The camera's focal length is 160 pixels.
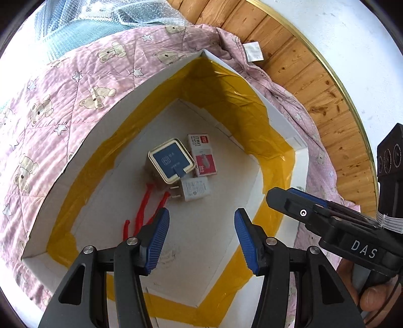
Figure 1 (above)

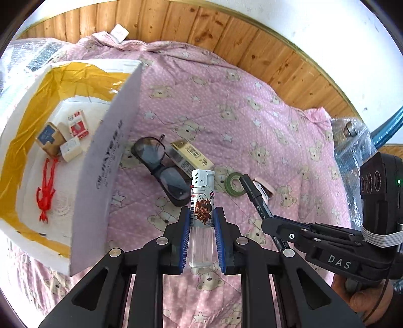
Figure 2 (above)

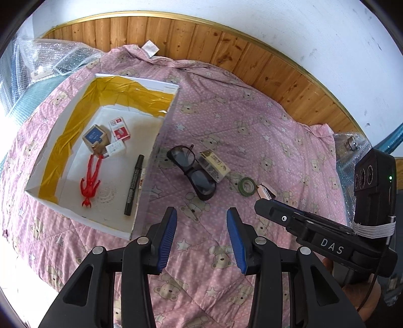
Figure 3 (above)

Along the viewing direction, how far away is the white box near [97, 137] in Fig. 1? About 10.4 cm from the camera.
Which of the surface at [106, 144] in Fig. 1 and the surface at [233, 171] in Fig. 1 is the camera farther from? The surface at [233, 171] in Fig. 1 sits farther back.
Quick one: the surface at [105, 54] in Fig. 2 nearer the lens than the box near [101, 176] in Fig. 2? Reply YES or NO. NO
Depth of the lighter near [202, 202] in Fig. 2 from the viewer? About 12.0 cm.
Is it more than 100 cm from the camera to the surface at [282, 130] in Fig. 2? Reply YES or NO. NO
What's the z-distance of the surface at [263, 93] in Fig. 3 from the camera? The surface at [263, 93] in Fig. 3 sits about 53.1 cm away.
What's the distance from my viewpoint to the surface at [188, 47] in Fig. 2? 37.9 cm, roughly.
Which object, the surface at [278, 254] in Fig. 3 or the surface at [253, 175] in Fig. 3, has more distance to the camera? It's the surface at [253, 175] in Fig. 3.
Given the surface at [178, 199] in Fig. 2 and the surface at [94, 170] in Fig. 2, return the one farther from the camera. the surface at [178, 199] in Fig. 2
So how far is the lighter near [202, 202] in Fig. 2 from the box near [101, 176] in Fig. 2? Straight line: 13.3 cm.
